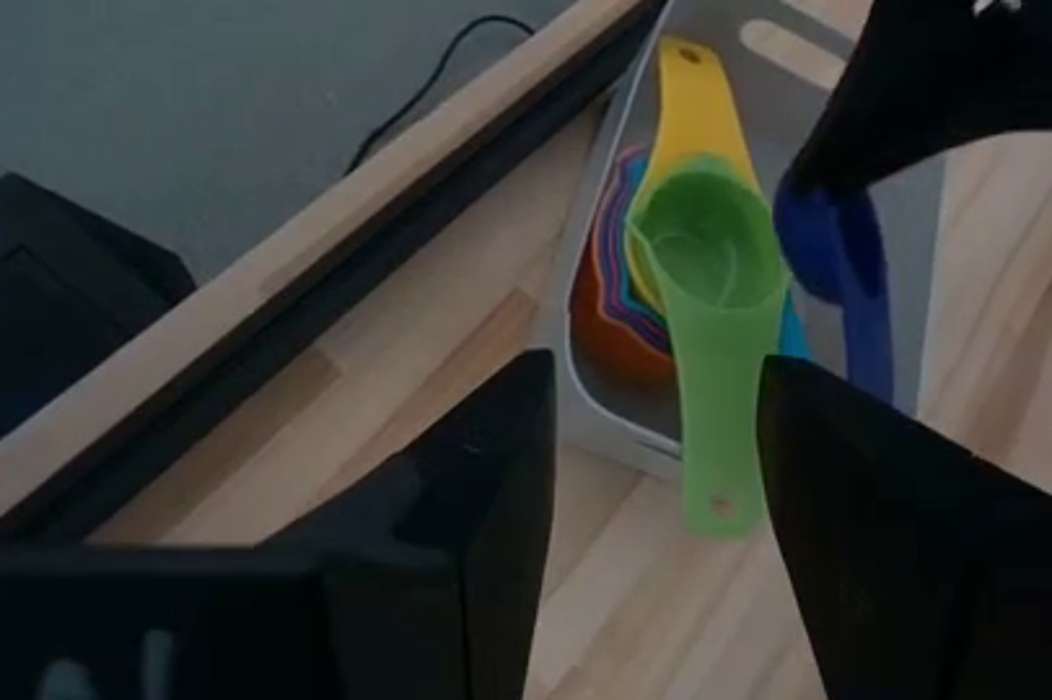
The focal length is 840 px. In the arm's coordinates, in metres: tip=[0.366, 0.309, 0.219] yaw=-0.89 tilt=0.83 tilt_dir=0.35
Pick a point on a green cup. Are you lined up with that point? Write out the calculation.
Green cup: at (713, 294)
Where the gripper would land, going straight down: (411, 545)
Error right in the image ≈ 0.092 m
Error up in the image ≈ 0.083 m
Image right, in the arm's axes = (cos(yaw), sin(yaw)) = (cos(-0.89), sin(-0.89)) = (0.629, -0.777)
Image up, in the arm's axes = (-sin(yaw), cos(yaw)) = (0.777, 0.629)
Move = error right × image right + error up × image up = 0.092 × (0.629, -0.777) + 0.083 × (0.777, 0.629) = (0.122, -0.019) m
New position = tip + move = (0.366, 0.309) + (0.122, -0.019) = (0.488, 0.290) m
Distance to move = √(0.122² + (-0.019)²) = 0.123 m
Lined up (within 0.02 m)? 0.123 ≥ 0.02, so no
